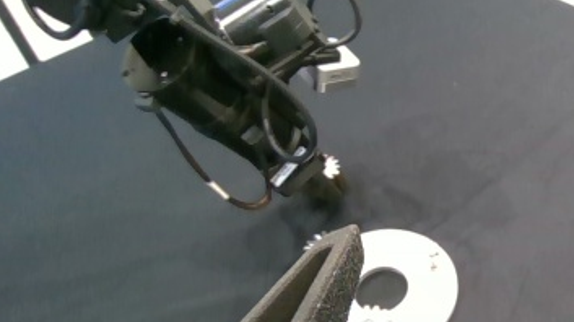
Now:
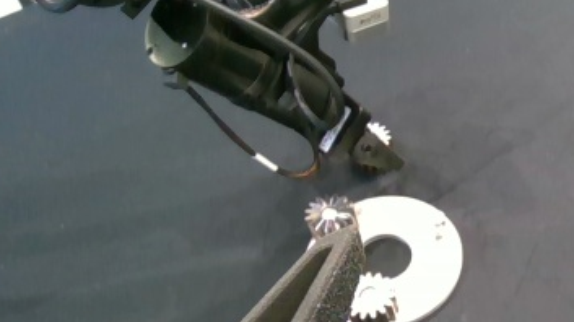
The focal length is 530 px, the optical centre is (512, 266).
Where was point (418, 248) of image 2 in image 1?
[414, 278]
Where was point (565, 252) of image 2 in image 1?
[557, 275]
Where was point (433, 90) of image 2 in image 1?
[423, 124]
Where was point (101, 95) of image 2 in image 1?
[104, 145]
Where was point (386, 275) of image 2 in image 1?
[383, 307]
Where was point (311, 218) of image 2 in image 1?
hidden
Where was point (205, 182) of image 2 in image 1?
[206, 225]
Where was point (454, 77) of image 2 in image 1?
[443, 110]
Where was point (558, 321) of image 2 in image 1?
out of view
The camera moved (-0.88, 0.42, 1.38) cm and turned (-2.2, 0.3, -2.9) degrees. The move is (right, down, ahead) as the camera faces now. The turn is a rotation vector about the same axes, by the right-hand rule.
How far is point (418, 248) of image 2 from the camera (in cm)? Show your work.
In image 1: (414, 278)
Lens distortion: small
With the camera's turn undone = (414, 278) rotated by (2.2, -0.3, 2.9) degrees = (411, 253)
Shift in x = 411 - 418 = -7 px, too small to triangulate
Depth ≈ 48.0 cm
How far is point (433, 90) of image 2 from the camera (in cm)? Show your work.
In image 1: (423, 124)
Lens distortion: small
With the camera's turn undone = (423, 124) rotated by (2.2, -0.3, 2.9) degrees = (427, 97)
Shift in y = 97 - 90 = 7 px, too small to triangulate
Depth ≈ 60.4 cm
